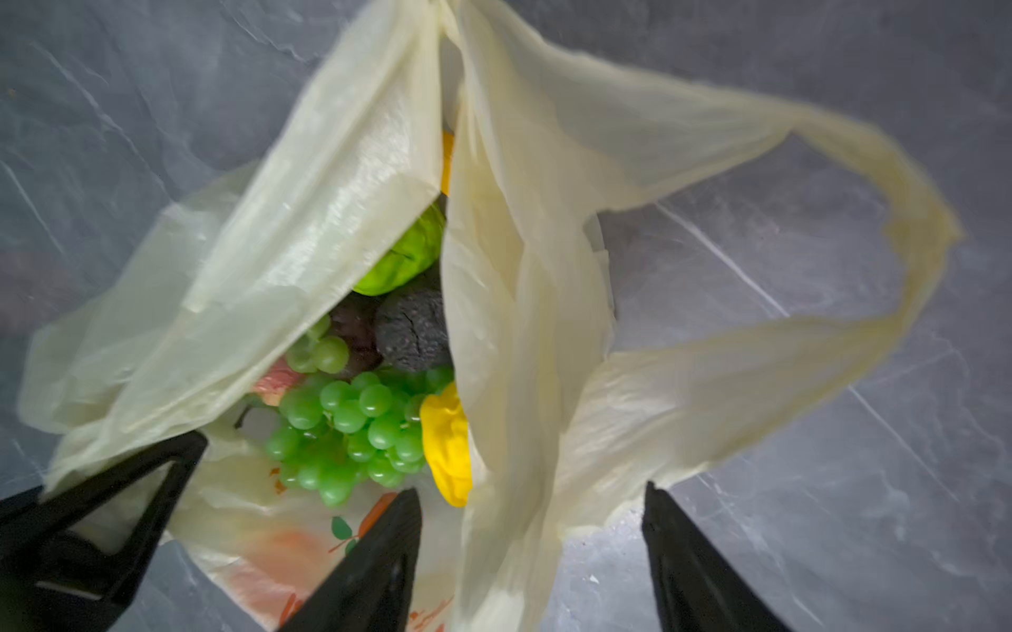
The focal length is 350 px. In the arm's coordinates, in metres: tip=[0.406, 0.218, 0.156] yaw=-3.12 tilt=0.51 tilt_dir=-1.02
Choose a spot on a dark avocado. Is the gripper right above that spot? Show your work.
Dark avocado: at (410, 333)
Where the gripper would land: (583, 382)
Gap right in the picture ≈ -0.089 m
Gap up in the picture ≈ 0.033 m
Picture right, in the arm's axes = (cos(yaw), sin(yaw)) = (cos(-3.12), sin(-3.12)) = (-1.000, -0.022)
Picture up, in the arm's axes = (-sin(yaw), cos(yaw)) = (0.022, -1.000)
Move = gap right * picture right + gap up * picture up = -0.089 * (-1.000, -0.022) + 0.033 * (0.022, -1.000) = (0.090, -0.031) m
Target = tip + move = (0.406, 0.218) + (0.090, -0.031) = (0.496, 0.187) m
Distance to move = sqrt(0.090^2 + (-0.031)^2) = 0.095 m
Lined up (within 0.02 m)? 0.095 >= 0.02, so no
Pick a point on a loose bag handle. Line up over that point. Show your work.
Loose bag handle: at (903, 208)
Where the gripper would land: (583, 382)
Gap right in the picture ≈ 0.164 m
Gap up in the picture ≈ 0.094 m
Picture right, in the arm's axes = (cos(yaw), sin(yaw)) = (cos(-3.12), sin(-3.12)) = (-1.000, -0.022)
Picture up, in the arm's axes = (-sin(yaw), cos(yaw)) = (0.022, -1.000)
Move = gap right * picture right + gap up * picture up = 0.164 * (-1.000, -0.022) + 0.094 * (0.022, -1.000) = (-0.162, -0.098) m
Target = tip + move = (0.406, 0.218) + (-0.162, -0.098) = (0.244, 0.120) m
Distance to move = sqrt((-0.162)^2 + (-0.098)^2) = 0.189 m
Lined up to begin with (within 0.02 m)? 0.189 >= 0.02, so no
